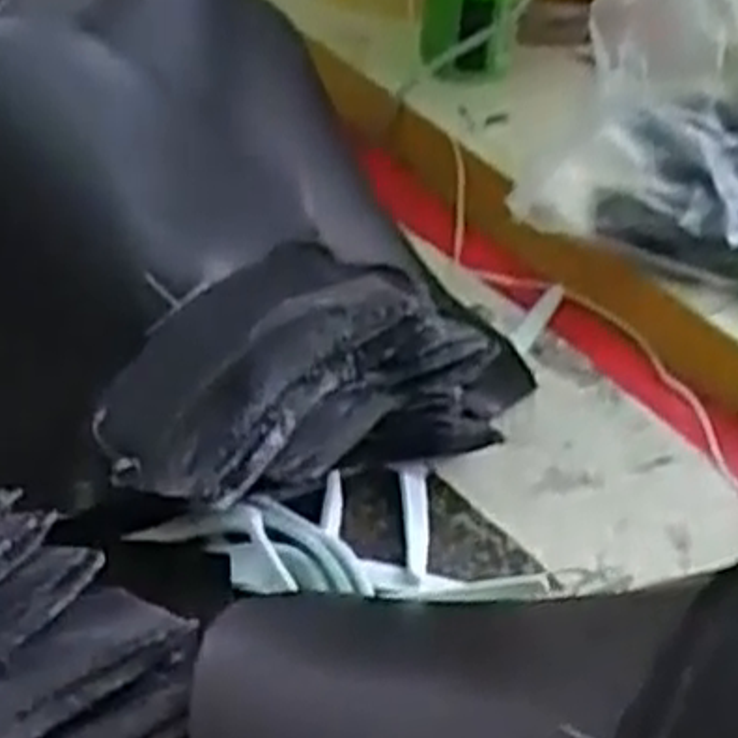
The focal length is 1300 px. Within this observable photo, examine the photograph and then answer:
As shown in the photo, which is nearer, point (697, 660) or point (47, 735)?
point (697, 660)

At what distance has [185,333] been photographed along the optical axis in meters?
0.460

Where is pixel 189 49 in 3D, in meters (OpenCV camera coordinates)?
(-0.071, -0.126, 0.530)

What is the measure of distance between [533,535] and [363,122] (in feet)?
0.820

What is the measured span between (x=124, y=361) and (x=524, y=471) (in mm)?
157

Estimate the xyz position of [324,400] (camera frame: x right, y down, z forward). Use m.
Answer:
(-0.015, 0.011, 0.445)

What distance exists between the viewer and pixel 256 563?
425mm

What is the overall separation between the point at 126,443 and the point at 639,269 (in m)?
0.240

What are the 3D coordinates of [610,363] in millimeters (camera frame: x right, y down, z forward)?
(102, -2, 550)

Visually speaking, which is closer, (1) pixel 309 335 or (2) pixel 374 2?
(1) pixel 309 335

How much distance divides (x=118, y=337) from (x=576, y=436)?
18.2 cm

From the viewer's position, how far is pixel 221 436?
16.57 inches

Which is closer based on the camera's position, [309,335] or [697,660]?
[697,660]

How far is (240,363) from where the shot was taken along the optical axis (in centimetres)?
44.4

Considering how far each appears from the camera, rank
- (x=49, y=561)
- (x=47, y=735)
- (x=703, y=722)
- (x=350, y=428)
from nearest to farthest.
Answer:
(x=703, y=722) → (x=47, y=735) → (x=49, y=561) → (x=350, y=428)

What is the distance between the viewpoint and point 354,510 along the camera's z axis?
0.459 m

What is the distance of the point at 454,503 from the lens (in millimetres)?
459

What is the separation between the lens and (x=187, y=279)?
0.471 meters

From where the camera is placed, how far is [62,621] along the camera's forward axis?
371 millimetres

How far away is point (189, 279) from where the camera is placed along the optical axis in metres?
0.472

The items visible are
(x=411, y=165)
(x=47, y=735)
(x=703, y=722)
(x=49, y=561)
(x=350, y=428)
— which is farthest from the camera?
(x=411, y=165)

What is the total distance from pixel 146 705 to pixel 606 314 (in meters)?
0.298

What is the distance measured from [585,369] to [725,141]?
115mm
